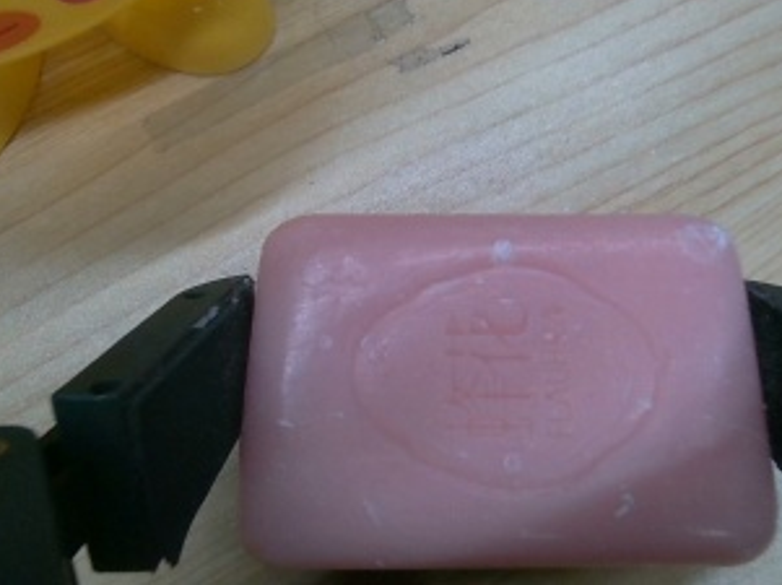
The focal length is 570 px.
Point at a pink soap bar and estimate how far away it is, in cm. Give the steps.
Location: (502, 393)
Opposite edges: (248, 392), (759, 392)
Apparent size = 759 - 248 = 511 px
Real size ~ 7.0 cm
Distance = focal length * real size / apparent size = 570 * 7.0 / 511 = 7.8 cm
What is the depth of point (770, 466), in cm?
7.6
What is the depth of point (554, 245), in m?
0.079
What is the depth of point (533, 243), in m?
0.079
